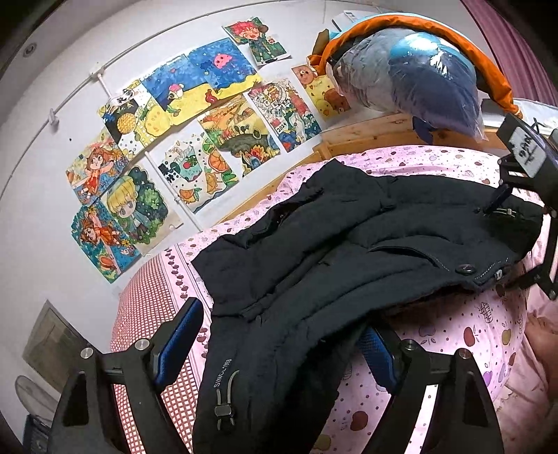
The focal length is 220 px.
Work out how far the spot at (435, 193) is from the camera's viewpoint. A rough figure will do. 11 inches
Work out how far the spot at (127, 227) is from the camera's viewpoint. A rough figure will do. 32 inches
Work out how far the spot at (387, 192) is from the camera's viewpoint. A rough figure will do. 15 inches
Work out how far the spot at (294, 66) is from the camera's viewpoint. A rough figure will do. 35 inches
